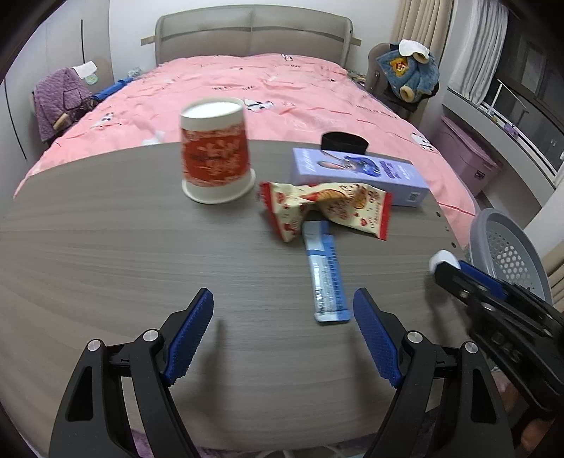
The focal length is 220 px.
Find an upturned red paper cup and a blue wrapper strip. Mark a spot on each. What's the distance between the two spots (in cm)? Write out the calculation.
Upturned red paper cup: pixel (215, 154), depth ≈ 15.3 cm
Blue wrapper strip: pixel (326, 278), depth ≈ 15.2 cm
Offset in the image plane ≈ 12.6 cm
Depth offset = 15.3 - 15.2 = 0.1 cm
Distance = √(offset in the image plane² + depth offset²) = √(12.6² + 0.1²) = 12.6 cm
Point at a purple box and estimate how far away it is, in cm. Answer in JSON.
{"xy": [360, 177], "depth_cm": 18.5}
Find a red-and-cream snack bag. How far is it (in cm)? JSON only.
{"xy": [328, 210], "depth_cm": 18.0}
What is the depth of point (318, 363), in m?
0.122
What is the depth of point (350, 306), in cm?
14.6
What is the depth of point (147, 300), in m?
0.131
